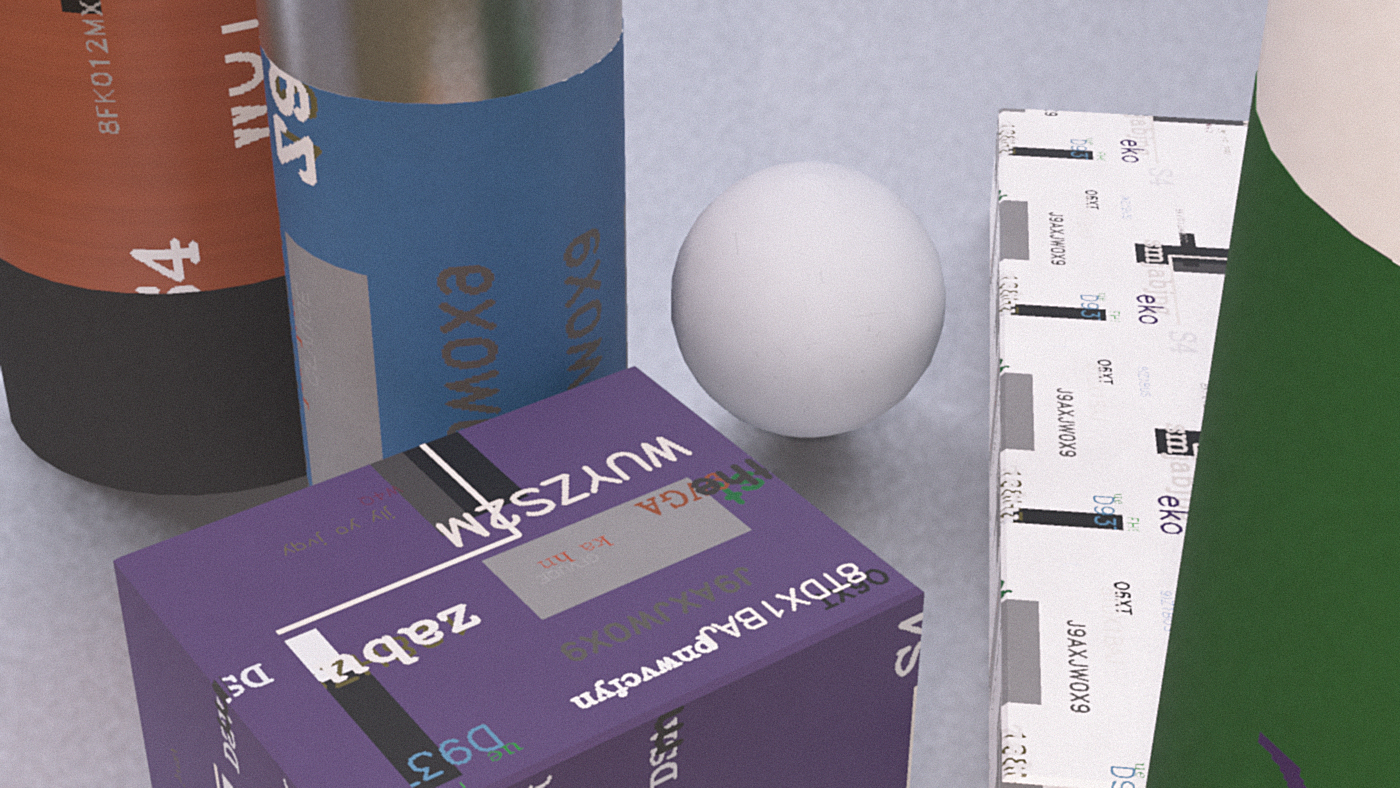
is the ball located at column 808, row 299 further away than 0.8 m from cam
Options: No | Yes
No
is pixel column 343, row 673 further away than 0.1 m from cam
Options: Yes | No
Yes
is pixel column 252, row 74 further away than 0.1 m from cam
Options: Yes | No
Yes
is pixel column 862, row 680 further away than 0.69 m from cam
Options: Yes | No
No
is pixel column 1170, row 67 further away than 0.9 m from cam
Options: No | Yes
No
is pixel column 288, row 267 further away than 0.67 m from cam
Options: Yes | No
No
